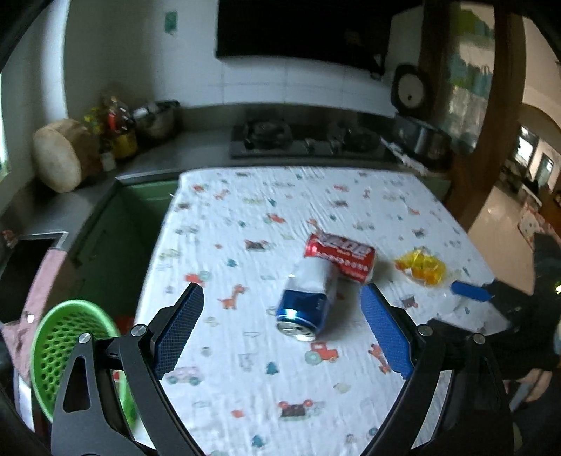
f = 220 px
- What is the depth value of the red can near (339, 258)?
- 12.4 inches
- What is the depth value of the spot at pixel (127, 280)?
- 25.6 inches
- What is the depth value of the spot at pixel (220, 268)?
- 14.1 inches
- What is the depth value of the spot at pixel (325, 106)?
- 42.6 inches
- What is the depth value of the spot at pixel (169, 63)?
- 29.9 inches
